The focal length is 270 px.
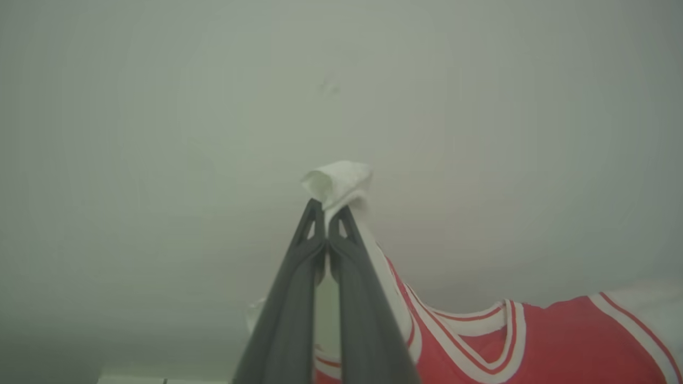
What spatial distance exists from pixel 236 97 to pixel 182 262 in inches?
7.87

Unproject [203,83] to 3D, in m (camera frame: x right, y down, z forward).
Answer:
(-0.124, -0.097, 0.230)

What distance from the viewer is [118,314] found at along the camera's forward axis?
1.068ft

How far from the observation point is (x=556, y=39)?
0.247 meters

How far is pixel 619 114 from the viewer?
0.285m

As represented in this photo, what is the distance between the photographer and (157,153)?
0.250 m

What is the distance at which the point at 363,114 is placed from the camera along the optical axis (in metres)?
0.256

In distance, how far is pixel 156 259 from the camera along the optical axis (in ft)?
0.973

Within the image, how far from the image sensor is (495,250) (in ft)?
1.110

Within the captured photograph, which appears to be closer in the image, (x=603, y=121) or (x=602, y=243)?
(x=603, y=121)

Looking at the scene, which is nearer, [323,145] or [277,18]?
[277,18]

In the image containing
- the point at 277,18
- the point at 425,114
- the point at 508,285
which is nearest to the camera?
the point at 277,18

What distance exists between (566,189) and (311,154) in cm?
31.0

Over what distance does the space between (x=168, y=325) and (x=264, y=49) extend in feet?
1.175

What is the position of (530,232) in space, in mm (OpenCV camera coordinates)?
(239, 52, 334)

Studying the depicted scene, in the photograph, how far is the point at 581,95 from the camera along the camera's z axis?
272 millimetres

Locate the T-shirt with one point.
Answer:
(540, 343)

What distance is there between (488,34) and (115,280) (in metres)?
0.483
